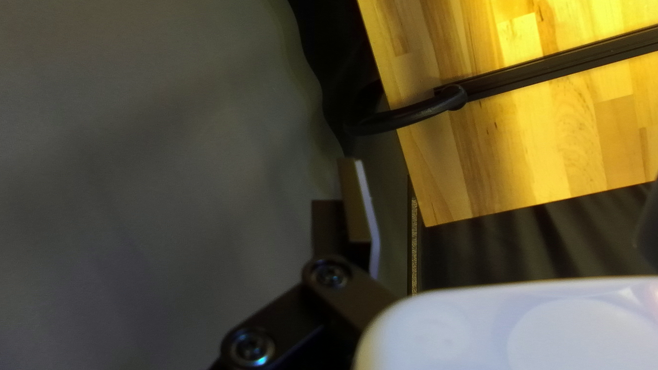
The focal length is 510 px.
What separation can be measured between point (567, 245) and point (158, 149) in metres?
0.429

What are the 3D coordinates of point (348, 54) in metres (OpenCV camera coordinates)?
(0.020, -0.137, 0.541)

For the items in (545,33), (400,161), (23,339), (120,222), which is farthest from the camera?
(400,161)

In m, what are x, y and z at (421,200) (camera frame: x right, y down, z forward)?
(0.103, 0.017, 0.585)

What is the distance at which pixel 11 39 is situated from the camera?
0.872 feet

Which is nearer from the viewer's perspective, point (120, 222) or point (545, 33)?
point (120, 222)

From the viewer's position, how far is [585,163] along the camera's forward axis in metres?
0.544

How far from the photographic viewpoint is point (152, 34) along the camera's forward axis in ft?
1.213

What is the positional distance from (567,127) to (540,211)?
0.095 metres

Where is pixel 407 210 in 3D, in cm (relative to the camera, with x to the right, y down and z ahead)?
(8.9, 2.9, 59.4)

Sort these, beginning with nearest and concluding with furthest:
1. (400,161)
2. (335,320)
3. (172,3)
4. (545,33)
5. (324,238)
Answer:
(335,320)
(324,238)
(172,3)
(545,33)
(400,161)

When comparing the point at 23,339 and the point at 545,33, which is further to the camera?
the point at 545,33

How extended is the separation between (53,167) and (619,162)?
0.517 metres

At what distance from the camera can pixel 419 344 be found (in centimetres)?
7.3

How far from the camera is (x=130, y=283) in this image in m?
0.302

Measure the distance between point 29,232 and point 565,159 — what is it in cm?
49.5

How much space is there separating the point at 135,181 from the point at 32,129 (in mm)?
72

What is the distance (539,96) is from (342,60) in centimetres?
20.1

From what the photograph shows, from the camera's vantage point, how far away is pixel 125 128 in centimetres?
32.6

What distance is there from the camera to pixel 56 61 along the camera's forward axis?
0.289 metres

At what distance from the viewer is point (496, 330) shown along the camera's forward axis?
0.244 ft

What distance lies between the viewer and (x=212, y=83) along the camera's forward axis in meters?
0.422

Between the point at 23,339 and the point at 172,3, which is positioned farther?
the point at 172,3
